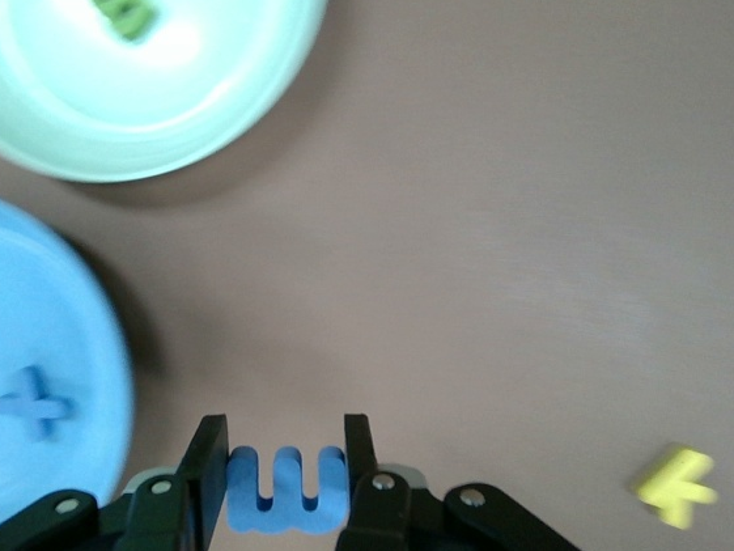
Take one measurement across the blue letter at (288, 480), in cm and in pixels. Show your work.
Actual size ≈ 2.3 cm
Edges: (288, 446), (288, 530)
Size in pixels = 530 - 446 = 84 px
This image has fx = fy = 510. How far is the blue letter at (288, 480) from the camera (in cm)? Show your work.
Distance from the camera = focal length * actual size / size in pixels = 510 * 2.3 / 84 = 14.0 cm
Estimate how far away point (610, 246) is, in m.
0.244
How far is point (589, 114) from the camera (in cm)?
24.3
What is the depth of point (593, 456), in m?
0.247
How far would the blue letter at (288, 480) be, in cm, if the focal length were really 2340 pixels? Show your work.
Distance from the camera = focal length * actual size / size in pixels = 2340 * 2.3 / 84 = 64.1 cm
